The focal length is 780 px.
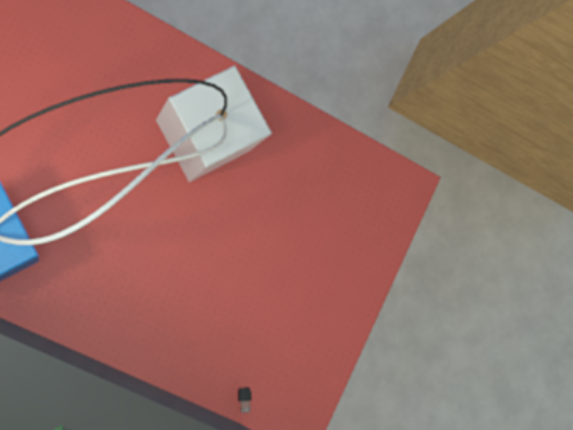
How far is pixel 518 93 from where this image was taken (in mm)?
1769

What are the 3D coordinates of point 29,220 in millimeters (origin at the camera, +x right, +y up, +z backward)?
(-345, -8, -1020)

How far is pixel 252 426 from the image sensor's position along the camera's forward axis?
1.079 meters

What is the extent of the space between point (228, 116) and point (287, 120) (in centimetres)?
17.1

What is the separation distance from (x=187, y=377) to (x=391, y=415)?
3.484 feet

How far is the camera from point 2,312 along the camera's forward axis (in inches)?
39.21

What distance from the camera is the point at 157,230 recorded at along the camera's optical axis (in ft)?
3.513

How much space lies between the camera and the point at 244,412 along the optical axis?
106.9 cm

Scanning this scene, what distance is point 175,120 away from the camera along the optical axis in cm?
99.4

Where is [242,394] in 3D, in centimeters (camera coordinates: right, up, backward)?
(-6.0, -24.2, -106.8)

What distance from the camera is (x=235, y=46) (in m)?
2.003

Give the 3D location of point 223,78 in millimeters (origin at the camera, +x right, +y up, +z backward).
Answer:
(-80, 174, -995)

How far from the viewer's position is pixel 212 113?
38.79 inches

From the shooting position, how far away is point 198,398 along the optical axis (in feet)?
3.482
